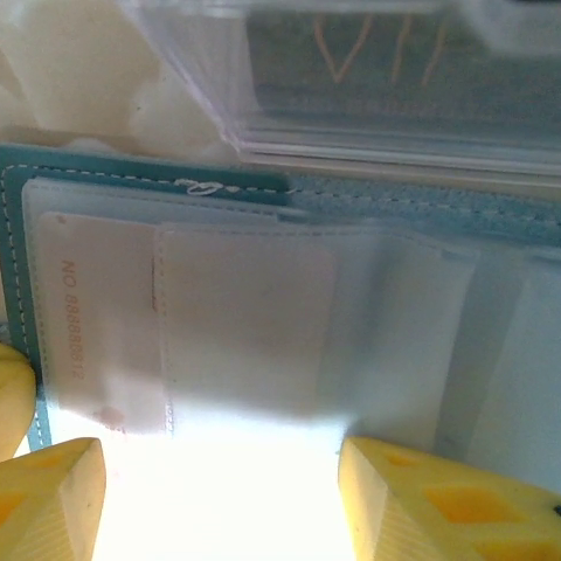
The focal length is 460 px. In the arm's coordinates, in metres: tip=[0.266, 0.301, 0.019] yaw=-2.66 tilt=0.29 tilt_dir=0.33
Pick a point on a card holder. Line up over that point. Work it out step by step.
Card holder: at (5, 222)
Where the gripper would land: (226, 452)
Error right in the image: about -0.046 m
Error up in the image: about 0.046 m
Image right, in the arm's axes = (cos(yaw), sin(yaw)) = (cos(-2.66), sin(-2.66)) = (-0.886, -0.463)
Image up, in the arm's axes = (-sin(yaw), cos(yaw)) = (0.463, -0.886)
Move = error right * image right + error up * image up = -0.046 * (-0.886, -0.463) + 0.046 * (0.463, -0.886) = (0.062, -0.019) m
Goal = tip + move = (0.266, 0.301) + (0.062, -0.019) = (0.328, 0.282) m
Distance to move = sqrt(0.062^2 + (-0.019)^2) = 0.065 m
Lined up already (within 0.02 m)? 0.065 >= 0.02, so no
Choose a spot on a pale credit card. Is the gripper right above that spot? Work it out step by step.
Pale credit card: at (98, 316)
Where the gripper would land: (226, 452)
Error right in the image: about -0.026 m
Error up in the image: about 0.027 m
Image right, in the arm's axes = (cos(yaw), sin(yaw)) = (cos(-2.66), sin(-2.66)) = (-0.886, -0.463)
Image up, in the arm's axes = (-sin(yaw), cos(yaw)) = (0.463, -0.886)
Move = error right * image right + error up * image up = -0.026 * (-0.886, -0.463) + 0.027 * (0.463, -0.886) = (0.036, -0.012) m
Goal = tip + move = (0.266, 0.301) + (0.036, -0.012) = (0.302, 0.289) m
Distance to move = sqrt(0.036^2 + (-0.012)^2) = 0.038 m
Lined up (within 0.02 m)? 0.038 >= 0.02, so no
